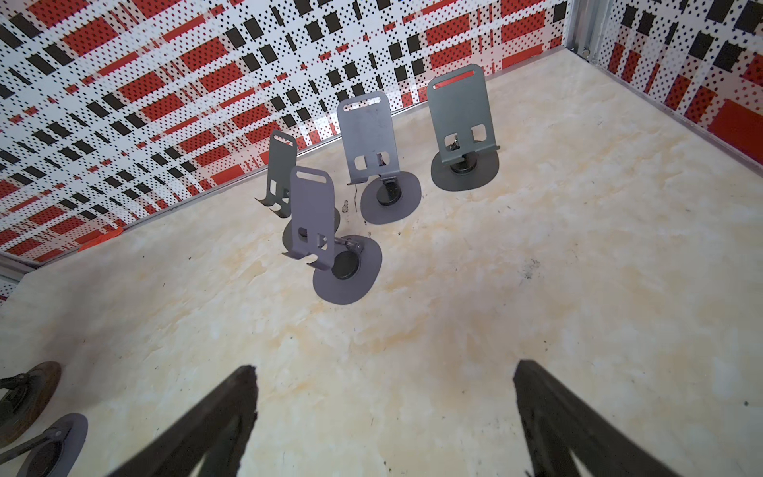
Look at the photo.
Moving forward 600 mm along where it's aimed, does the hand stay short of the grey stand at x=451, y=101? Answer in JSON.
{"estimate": false}
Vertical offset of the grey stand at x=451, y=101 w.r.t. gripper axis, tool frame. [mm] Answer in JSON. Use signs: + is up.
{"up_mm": 77}
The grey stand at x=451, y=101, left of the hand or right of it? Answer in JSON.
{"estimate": "right"}
